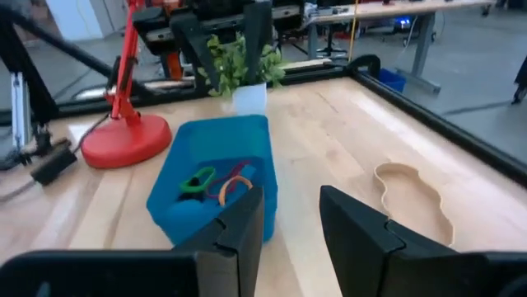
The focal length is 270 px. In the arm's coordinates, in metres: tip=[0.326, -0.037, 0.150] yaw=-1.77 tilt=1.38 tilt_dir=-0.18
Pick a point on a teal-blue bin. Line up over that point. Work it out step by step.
Teal-blue bin: at (216, 143)
Going straight down, the gripper lands: below the picture
Error right in the picture ≈ -0.097 m
Error up in the picture ≈ 0.273 m
Picture right, in the arm's axes = (cos(yaw), sin(yaw)) = (cos(-1.77), sin(-1.77)) = (-0.198, -0.980)
Picture up, in the arm's axes = (-sin(yaw), cos(yaw)) = (0.980, -0.198)
Move = error right × picture right + error up × picture up = -0.097 × (-0.198, -0.980) + 0.273 × (0.980, -0.198) = (0.287, 0.041) m
Goal = tip + move = (0.326, -0.037) + (0.287, 0.041) = (0.613, 0.004) m
Distance to move = √(0.287² + 0.041²) = 0.290 m
Lined up to begin with (within 0.02 m)? 0.290 ≥ 0.02, so no
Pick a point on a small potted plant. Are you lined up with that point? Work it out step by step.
Small potted plant: at (249, 94)
Going straight down, the gripper lands: below the picture
Error right in the picture ≈ -0.049 m
Error up in the picture ≈ 0.398 m
Picture right, in the arm's axes = (cos(yaw), sin(yaw)) = (cos(-1.77), sin(-1.77)) = (-0.198, -0.980)
Picture up, in the arm's axes = (-sin(yaw), cos(yaw)) = (0.980, -0.198)
Move = error right × picture right + error up × picture up = -0.049 × (-0.198, -0.980) + 0.398 × (0.980, -0.198) = (0.400, -0.031) m
Goal = tip + move = (0.326, -0.037) + (0.400, -0.031) = (0.726, -0.068) m
Distance to move = √(0.400² + (-0.031)²) = 0.401 m
Lined up (within 0.02 m)? 0.401 ≥ 0.02, so no
